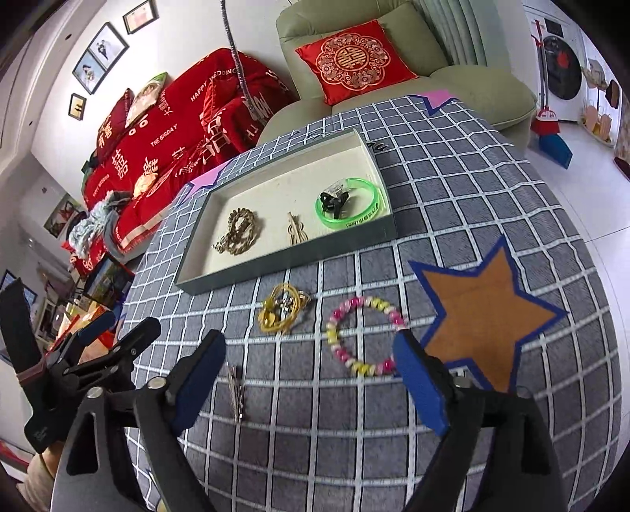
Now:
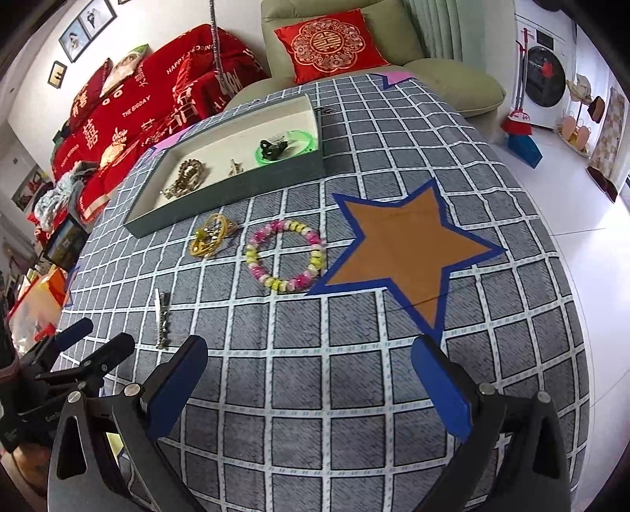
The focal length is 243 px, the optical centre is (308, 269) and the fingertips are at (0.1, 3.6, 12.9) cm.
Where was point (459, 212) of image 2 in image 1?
[529, 275]
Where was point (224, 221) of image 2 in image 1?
[295, 294]
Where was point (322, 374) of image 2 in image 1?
[409, 449]
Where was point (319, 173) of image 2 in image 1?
[391, 235]
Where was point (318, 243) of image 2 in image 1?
[401, 322]
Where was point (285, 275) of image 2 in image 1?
[371, 357]
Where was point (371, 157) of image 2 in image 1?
[440, 211]
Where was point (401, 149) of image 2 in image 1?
[467, 198]
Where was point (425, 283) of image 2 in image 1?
[501, 360]
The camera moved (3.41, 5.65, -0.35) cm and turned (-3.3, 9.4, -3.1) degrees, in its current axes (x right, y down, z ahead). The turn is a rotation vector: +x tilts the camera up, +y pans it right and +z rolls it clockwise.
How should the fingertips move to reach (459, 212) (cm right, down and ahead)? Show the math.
Same point in image 1: (529, 275)
Lens distortion: too large to triangulate
Depth ≈ 17.9 cm
Right of the camera ≈ 13.3 cm
Down from the camera ≈ -5.0 cm
From the fingertips = (right, down, depth) − fingertips = (13.3, -5.0, 17.9) − (0.1, 3.6, 12.9) = (13.2, -8.6, 5.0) cm
Is that point where the fingertips would close? no
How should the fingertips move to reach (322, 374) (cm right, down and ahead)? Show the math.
Same point in image 1: (409, 449)
Lens distortion: too large to triangulate
Depth ≈ 14.7 cm
Right of the camera ≈ 0.9 cm
Down from the camera ≈ 6.8 cm
From the fingertips = (right, down, depth) − fingertips = (0.9, 6.8, 14.7) − (0.1, 3.6, 12.9) = (0.8, 3.2, 1.8) cm
Is that point where the fingertips would close? no
